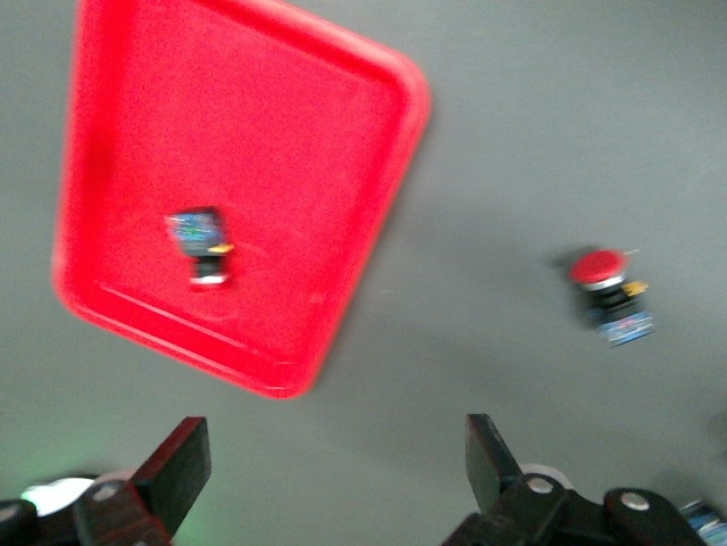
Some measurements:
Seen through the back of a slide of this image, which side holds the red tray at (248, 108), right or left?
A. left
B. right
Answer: B.
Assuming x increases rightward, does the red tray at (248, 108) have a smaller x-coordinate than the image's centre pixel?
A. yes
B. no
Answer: A.
